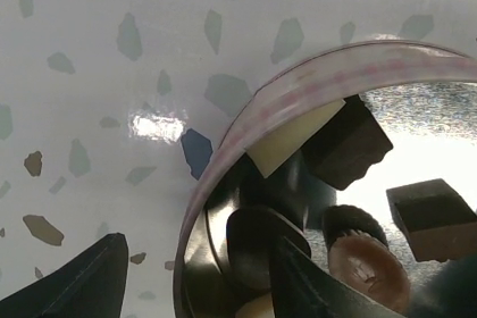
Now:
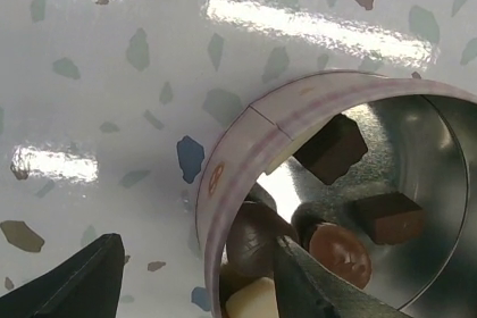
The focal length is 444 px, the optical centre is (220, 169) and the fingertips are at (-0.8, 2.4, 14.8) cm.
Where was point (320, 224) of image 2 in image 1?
[348, 232]
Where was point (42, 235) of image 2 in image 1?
[61, 230]
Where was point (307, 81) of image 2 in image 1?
[326, 58]
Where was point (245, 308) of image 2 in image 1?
out of view
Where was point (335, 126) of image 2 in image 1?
[351, 114]
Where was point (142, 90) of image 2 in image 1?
[137, 81]
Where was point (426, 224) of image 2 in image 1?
out of view
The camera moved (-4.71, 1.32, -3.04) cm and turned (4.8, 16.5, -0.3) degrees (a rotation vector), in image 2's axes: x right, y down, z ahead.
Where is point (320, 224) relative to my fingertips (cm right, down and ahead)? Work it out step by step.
Match in image 1: (348, 232)
Lens distortion: small
With the camera's turn undone = (348, 232) rotated by (-4.8, -16.5, 0.3) degrees = (217, 268)
Parallax in x = 217 - 320 = -103 px
Pixels from centre = 217 - 220 = -3 px
Depth = (focal length * move right - pixels from centre * move ahead) / parallax = (444 * (-4.71) - (-3) * (-3.04)) / (-103) = (-2091.24 - 9.12) / (-103) = -2100.36 / (-103) = 20.4 cm
Right of the camera = (x - centre x) * depth / focal length = (320 - 220) * 20.4 / 444 = 4.6 cm
Down from the camera = (y - centre y) * depth / focal length = (224 - 169) * 20.4 / 444 = 2.5 cm
Offset = (right, down, depth) - fingertips = (4.6, 2.5, 20.4) - (-0.8, 2.4, 14.8) = (5.4, 0.1, 5.6) cm
If I closed now, would that point be between the fingertips? no
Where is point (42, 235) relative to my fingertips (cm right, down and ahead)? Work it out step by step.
Match in image 1: (61, 230)
Lens distortion: small
With the camera's turn undone = (61, 230) rotated by (-4.8, -16.5, 0.3) degrees = (-110, 281)
Parallax in x = -110 - 42 = -152 px
Pixels from centre = -110 - 220 = -330 px
Depth = (focal length * move right - pixels from centre * move ahead) / parallax = (444 * (-4.71) - (-330) * (-3.04)) / (-152) = (-2091.24 - 1003.2) / (-152) = -3094.44 / (-152) = 20.4 cm
Right of the camera = (x - centre x) * depth / focal length = (42 - 220) * 20.4 / 444 = -8.2 cm
Down from the camera = (y - centre y) * depth / focal length = (235 - 169) * 20.4 / 444 = 3.0 cm
Offset = (right, down, depth) - fingertips = (-8.2, 3.0, 20.4) - (-0.8, 2.4, 14.8) = (-7.4, 0.6, 5.6) cm
If I closed now, would that point be between the fingertips? no
